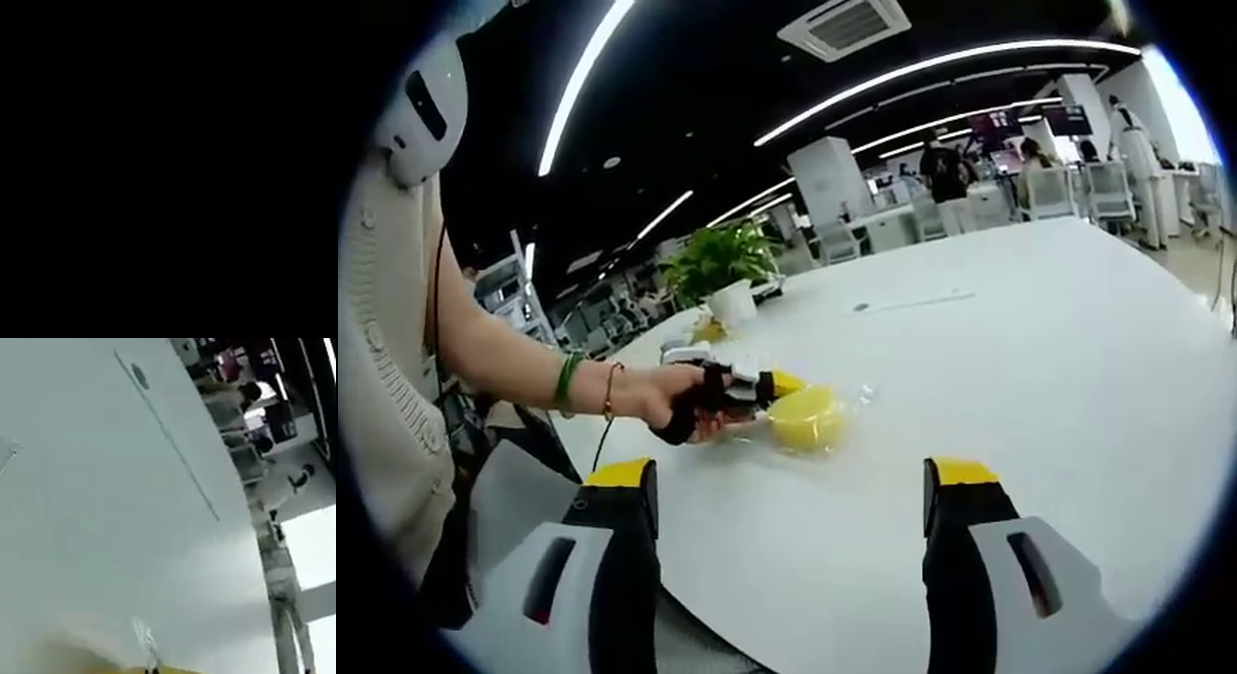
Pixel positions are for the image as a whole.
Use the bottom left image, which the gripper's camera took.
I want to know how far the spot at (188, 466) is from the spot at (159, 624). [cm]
~24.8 centimeters.
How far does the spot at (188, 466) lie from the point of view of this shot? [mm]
~381 millimeters.
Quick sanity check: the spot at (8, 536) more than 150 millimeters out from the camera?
No.
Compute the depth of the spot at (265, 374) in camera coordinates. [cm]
~300.6 centimeters.
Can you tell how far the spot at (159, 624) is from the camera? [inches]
~6.7 inches.
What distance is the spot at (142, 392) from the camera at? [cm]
~30.9 centimeters.
